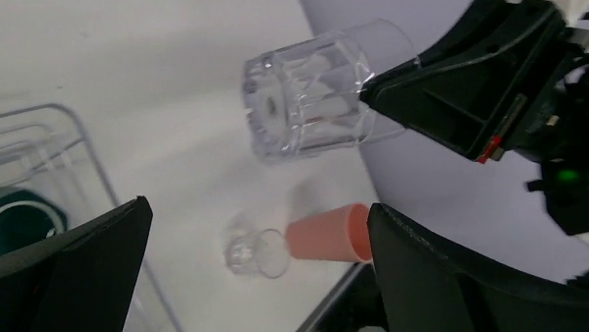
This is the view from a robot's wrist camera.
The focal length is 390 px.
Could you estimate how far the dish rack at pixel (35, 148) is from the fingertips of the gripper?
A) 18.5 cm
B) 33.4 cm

B)

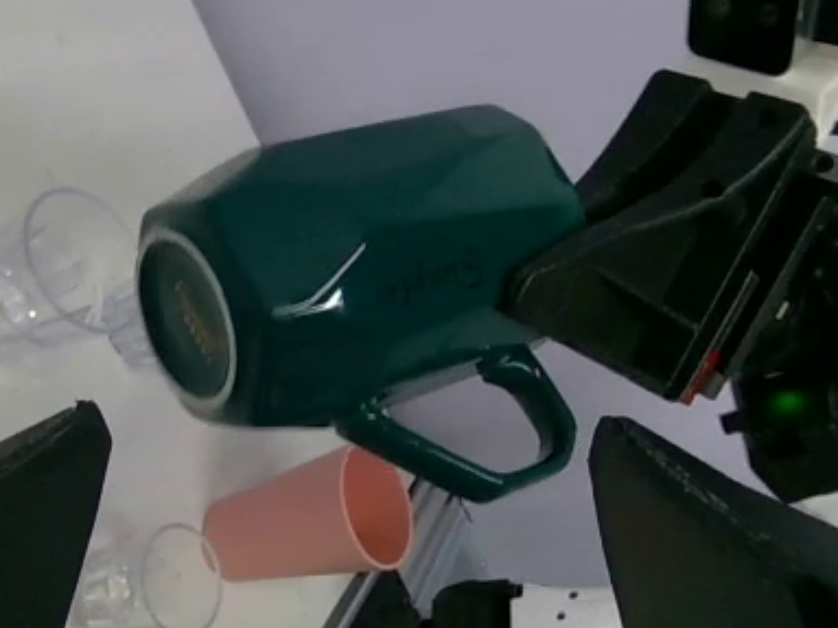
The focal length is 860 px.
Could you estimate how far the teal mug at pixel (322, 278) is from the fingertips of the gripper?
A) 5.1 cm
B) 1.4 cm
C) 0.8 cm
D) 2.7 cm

A)

